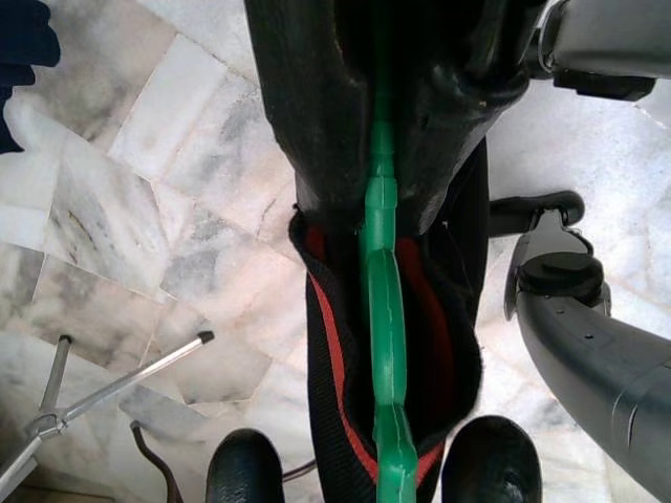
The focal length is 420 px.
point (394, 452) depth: 8 centimetres.
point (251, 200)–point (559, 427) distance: 84 centimetres.
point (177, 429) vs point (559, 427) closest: Point (559, 427).
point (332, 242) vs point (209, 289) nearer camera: Point (332, 242).
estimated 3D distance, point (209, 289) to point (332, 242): 93 centimetres.
